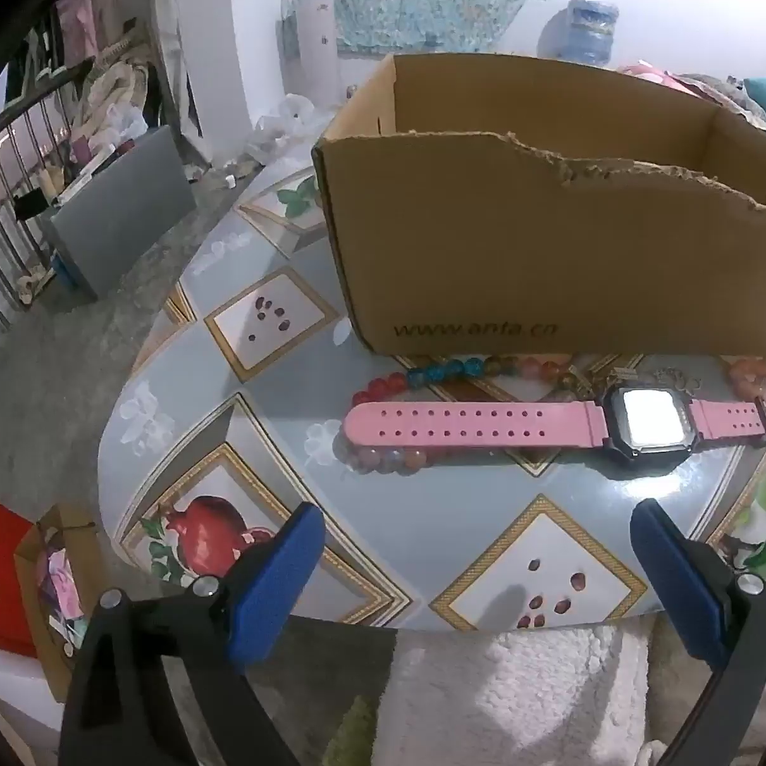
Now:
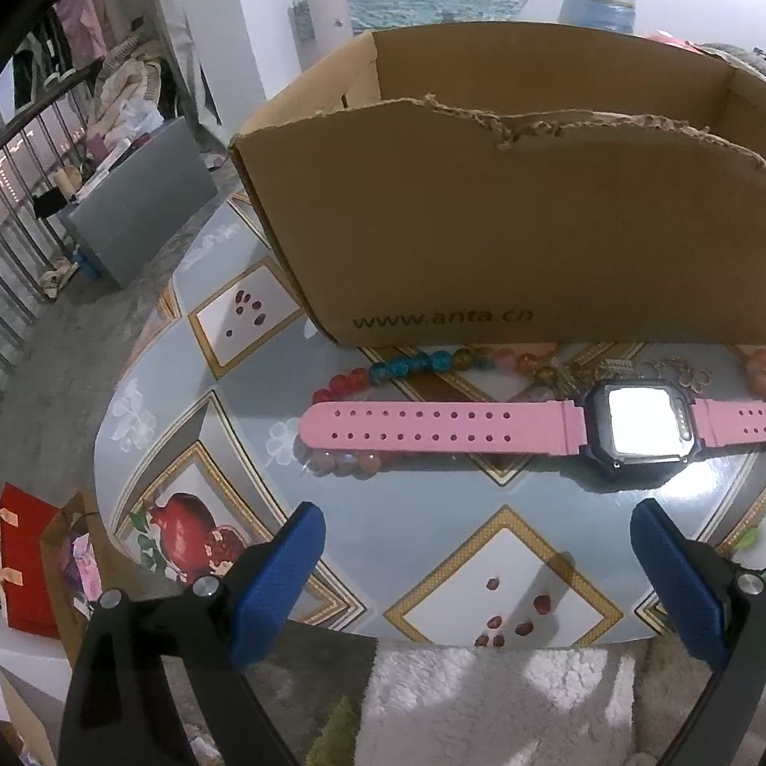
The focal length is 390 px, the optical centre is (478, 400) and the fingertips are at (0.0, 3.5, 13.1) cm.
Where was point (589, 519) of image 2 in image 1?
[613, 503]
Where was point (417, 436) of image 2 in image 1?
[462, 432]
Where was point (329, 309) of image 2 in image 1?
[373, 316]
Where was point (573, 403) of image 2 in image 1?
[594, 403]
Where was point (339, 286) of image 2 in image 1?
[393, 295]
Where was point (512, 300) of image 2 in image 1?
[540, 315]
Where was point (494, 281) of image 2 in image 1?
[532, 298]
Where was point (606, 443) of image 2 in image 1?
[625, 435]
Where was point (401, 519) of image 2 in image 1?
[446, 511]
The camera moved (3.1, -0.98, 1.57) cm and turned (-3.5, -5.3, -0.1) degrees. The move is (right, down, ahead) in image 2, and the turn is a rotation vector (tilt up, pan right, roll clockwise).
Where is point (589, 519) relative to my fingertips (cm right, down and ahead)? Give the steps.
Same point in image 1: (613, 503)
Lens distortion: small
Without the rotation = (613, 503) rotated by (3.5, 5.3, 0.1) degrees = (652, 481)
Shift in x = 652 - 589 = 63 px
Pixels from centre = 652 - 478 = 174 px
Depth = (focal length · move right - pixels from centre · move ahead) / shift = (390 · 3.1 - 174 · 1.57) / 63 = (1209 - 273.18) / 63 = 935.82 / 63 = 14.9 cm
Right of the camera ≈ 4.5 cm
Down from the camera ≈ 4.8 cm
Offset = (right, down, depth) - fingertips = (4.5, 4.8, 14.9) - (0.0, 3.5, 13.1) = (4.5, 1.3, 1.8) cm
If I closed now, would that point be between the fingertips? maybe
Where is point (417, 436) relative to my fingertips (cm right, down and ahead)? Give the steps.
Same point in image 1: (462, 432)
Lens distortion: small
Without the rotation = (462, 432) rotated by (3.5, 5.3, 0.1) degrees = (498, 408)
Shift in x = 498 - 417 = 81 px
Pixels from centre = 498 - 478 = 20 px
Depth = (focal length · move right - pixels from centre · move ahead) / shift = (390 · 3.1 - 20 · 1.57) / 81 = (1209 - 31.4) / 81 = 1177.6 / 81 = 14.5 cm
Right of the camera = (x - centre x) · depth / focal length = (417 - 478) · 14.5 / 390 = -2.3 cm
Down from the camera = (y - centre y) · depth / focal length = (436 - 400) · 14.5 / 390 = 1.3 cm
Offset = (right, down, depth) - fingertips = (-2.3, 1.3, 14.5) - (0.0, 3.5, 13.1) = (-2.3, -2.2, 1.4) cm
If I closed now, would that point be between the fingertips? no
